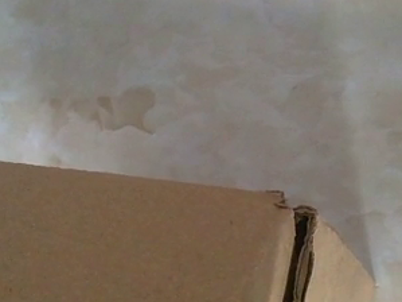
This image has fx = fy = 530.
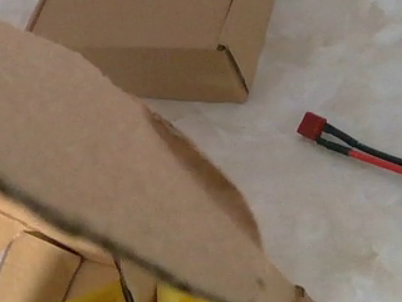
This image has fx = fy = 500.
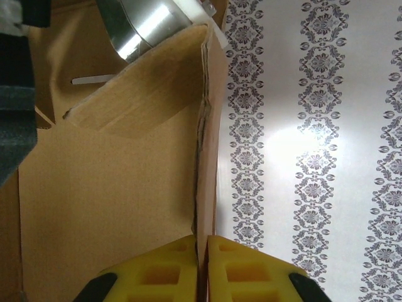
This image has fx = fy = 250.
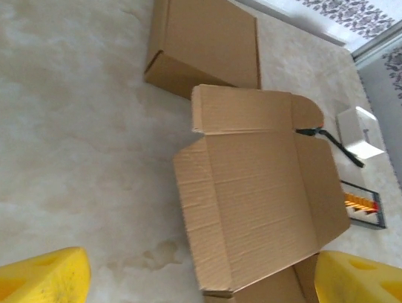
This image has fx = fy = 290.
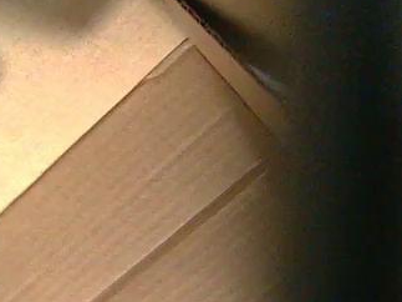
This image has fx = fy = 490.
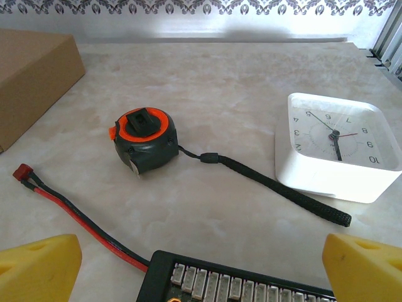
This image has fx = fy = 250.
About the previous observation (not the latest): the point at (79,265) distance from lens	16.9 centimeters
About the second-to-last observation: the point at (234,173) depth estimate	15.9 centimeters
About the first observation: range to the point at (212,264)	9.4 centimeters
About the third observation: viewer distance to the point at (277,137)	48.3 centimeters
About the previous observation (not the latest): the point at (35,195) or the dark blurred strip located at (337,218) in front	the dark blurred strip located at (337,218)
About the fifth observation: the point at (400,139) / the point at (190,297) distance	8.0 centimeters
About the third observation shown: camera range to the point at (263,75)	45.8 centimeters
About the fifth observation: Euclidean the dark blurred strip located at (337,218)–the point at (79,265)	8.9 centimeters
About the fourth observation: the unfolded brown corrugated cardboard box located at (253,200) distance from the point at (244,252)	5.4 centimeters
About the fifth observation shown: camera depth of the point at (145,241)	16.3 centimeters
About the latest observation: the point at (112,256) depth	17.0 centimeters
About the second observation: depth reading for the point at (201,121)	31.1 centimeters
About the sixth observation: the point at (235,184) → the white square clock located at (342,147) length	9.1 centimeters
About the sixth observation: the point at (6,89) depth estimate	23.0 centimeters
